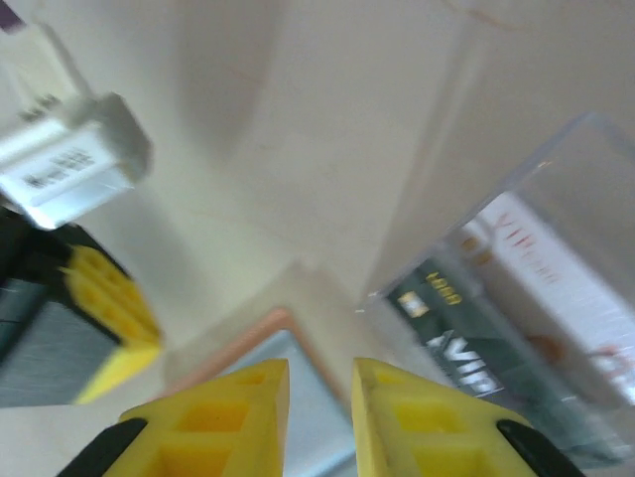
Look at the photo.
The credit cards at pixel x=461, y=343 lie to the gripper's right.
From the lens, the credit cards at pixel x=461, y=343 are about 6.3 inches away.
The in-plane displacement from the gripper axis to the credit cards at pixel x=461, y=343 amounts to 2.3 inches right and 1.5 inches down.
